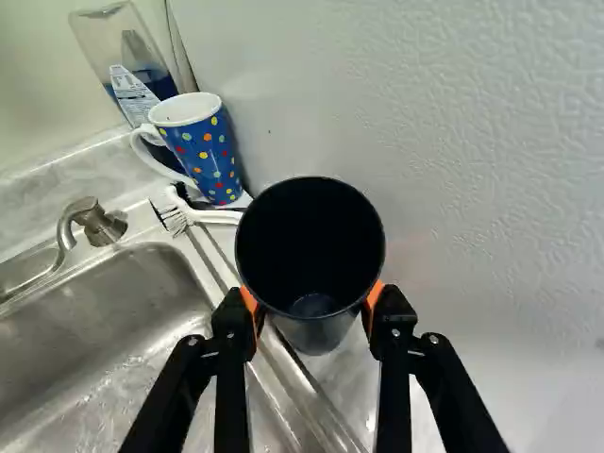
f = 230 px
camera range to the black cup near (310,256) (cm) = 17
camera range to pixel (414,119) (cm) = 11
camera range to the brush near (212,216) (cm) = 33
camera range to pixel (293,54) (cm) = 15
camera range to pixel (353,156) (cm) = 16
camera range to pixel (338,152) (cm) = 17
